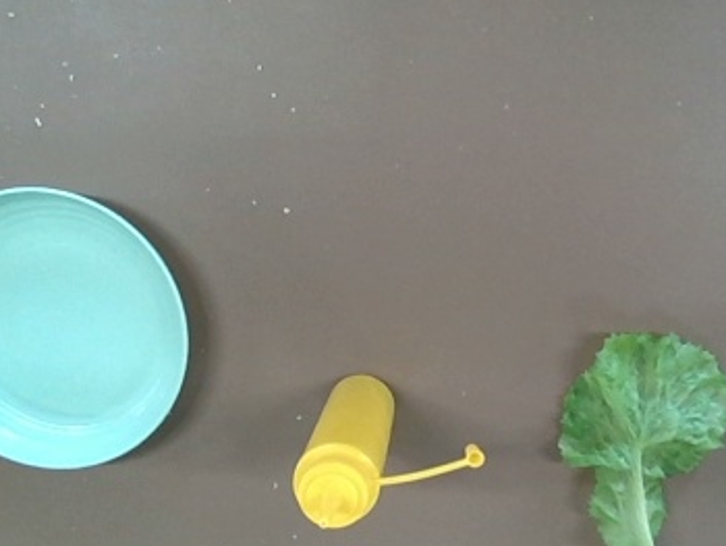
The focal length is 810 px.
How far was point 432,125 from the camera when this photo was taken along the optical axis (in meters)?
0.537

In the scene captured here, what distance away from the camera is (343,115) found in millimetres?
544

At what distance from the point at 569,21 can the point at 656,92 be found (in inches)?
2.89

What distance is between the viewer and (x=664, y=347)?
529 millimetres

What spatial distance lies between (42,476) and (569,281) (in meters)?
0.414

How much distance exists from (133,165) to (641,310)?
1.191ft

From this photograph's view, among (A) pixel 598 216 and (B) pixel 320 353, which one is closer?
(A) pixel 598 216

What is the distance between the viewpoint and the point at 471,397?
56.3 cm

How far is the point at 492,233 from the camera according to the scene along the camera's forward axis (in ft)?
1.779

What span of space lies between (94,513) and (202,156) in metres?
0.281

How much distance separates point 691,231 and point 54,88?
442mm

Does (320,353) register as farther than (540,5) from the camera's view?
Yes

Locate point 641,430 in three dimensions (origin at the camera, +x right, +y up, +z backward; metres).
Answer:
(0.193, -0.109, -0.534)

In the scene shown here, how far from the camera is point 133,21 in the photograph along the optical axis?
21.82 inches

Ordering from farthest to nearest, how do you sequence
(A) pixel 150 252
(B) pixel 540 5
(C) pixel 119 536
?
(C) pixel 119 536 → (A) pixel 150 252 → (B) pixel 540 5

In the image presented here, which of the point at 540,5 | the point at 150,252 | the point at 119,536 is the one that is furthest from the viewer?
the point at 119,536

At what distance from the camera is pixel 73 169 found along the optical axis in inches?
22.73

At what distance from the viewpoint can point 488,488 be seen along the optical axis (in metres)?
0.573

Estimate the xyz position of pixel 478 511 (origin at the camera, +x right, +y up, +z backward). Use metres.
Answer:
(0.085, -0.174, -0.577)

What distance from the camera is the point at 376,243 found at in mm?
555

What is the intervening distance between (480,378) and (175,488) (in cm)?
24.1

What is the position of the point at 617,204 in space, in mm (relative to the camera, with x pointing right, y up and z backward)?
(172, 46, -527)

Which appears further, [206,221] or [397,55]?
[206,221]
